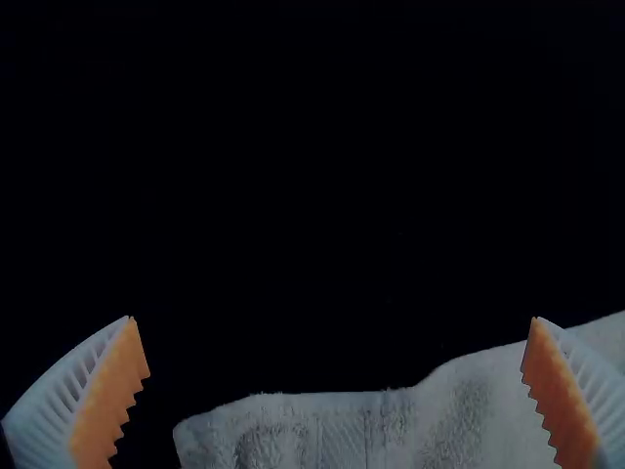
(1) How much distance separates the camera from the spot at pixel x=493, y=371 (m)? A rough figure will do. Answer in JSON.
Solution: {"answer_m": 0.20}
(2) Estimate the true distance between the spot at pixel x=179, y=424 and the spot at pixel x=247, y=396. I need it in m. A rough figure will do. Answer in JSON.
Solution: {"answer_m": 0.03}
(3) Please report the distance between the lens and the spot at pixel x=179, y=424. I need it in m. A rough figure will do. Answer in JSON.
Solution: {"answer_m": 0.16}
(4) Find the distance between the spot at pixel x=515, y=389 and the camera. I need it in m. A rough figure will do. Answer in JSON.
Solution: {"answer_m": 0.20}
(5) Depth of the spot at pixel x=274, y=408 from the viewer (m)? A rough figure will do. Answer in JSON.
Solution: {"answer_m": 0.17}
(6) So how far away from us is the spot at pixel x=383, y=432 in this picture (m)? A rough figure will do. Answer in JSON.
Solution: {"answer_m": 0.17}
